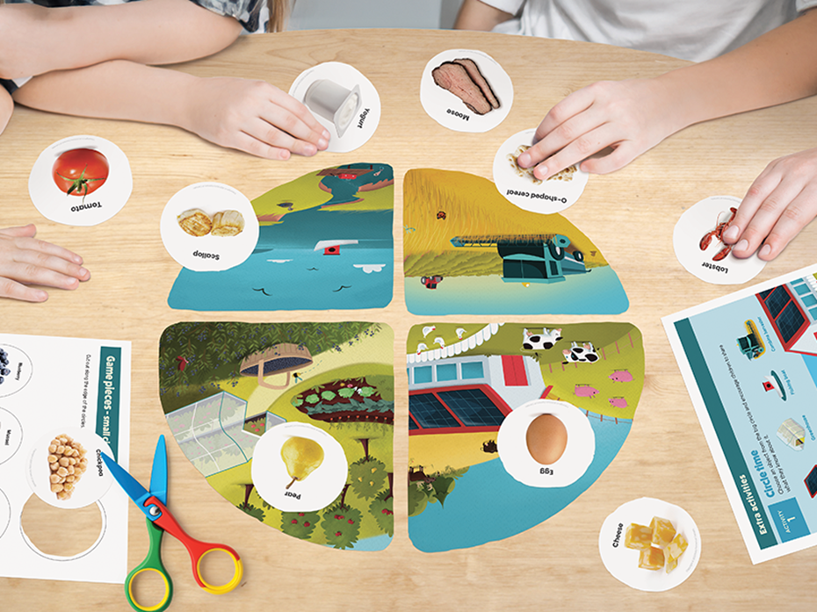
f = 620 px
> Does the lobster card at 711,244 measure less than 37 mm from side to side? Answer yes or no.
no
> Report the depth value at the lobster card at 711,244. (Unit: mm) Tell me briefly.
557 mm or so.
